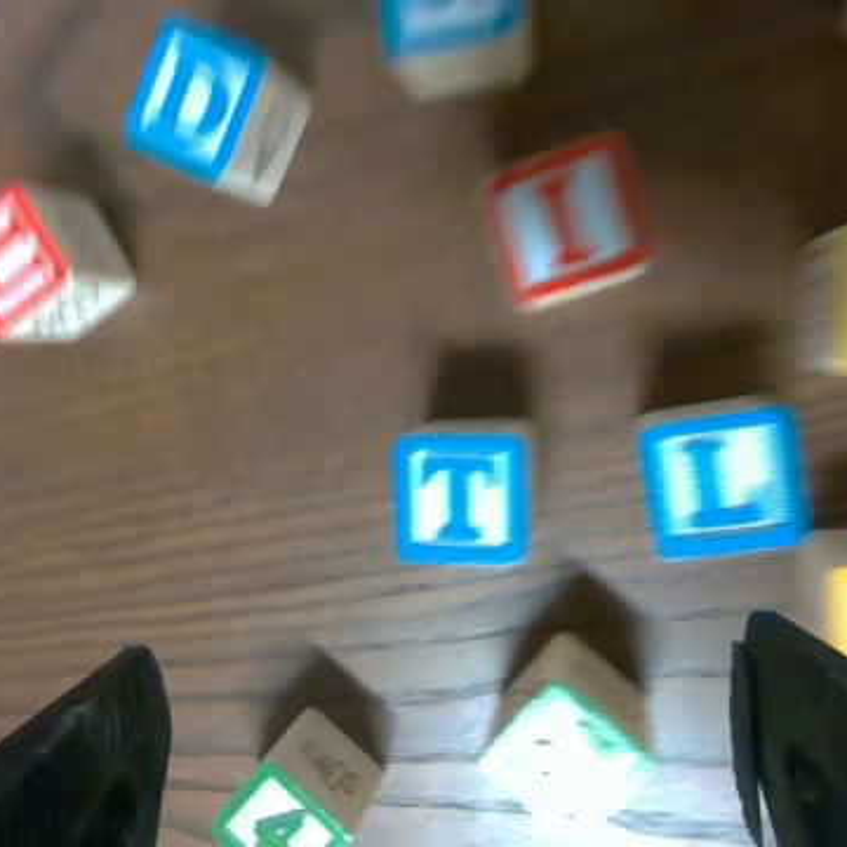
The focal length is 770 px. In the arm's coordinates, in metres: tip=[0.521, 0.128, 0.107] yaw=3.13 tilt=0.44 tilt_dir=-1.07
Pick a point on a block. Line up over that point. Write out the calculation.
Block: pixel (219, 109)
Spot straight below the gripper: (513, 557)
Gap right in the image ≈ -0.071 m
Gap up in the image ≈ 0.104 m
Image right, in the arm's axes = (cos(yaw), sin(yaw)) = (cos(3.13), sin(3.13)) = (-1.000, 0.012)
Image up, in the arm's axes = (-sin(yaw), cos(yaw)) = (-0.012, -1.000)
Move = gap right * image right + gap up * image up = -0.071 * (-1.000, 0.012) + 0.104 * (-0.012, -1.000) = (0.070, -0.105) m
Target = tip + move = (0.521, 0.128) + (0.070, -0.105) = (0.591, 0.023) m
Length of the move = sqrt(0.070^2 + (-0.105)^2) = 0.126 m
Lined up before the move (within 0.02 m)? 0.126 >= 0.02, so no
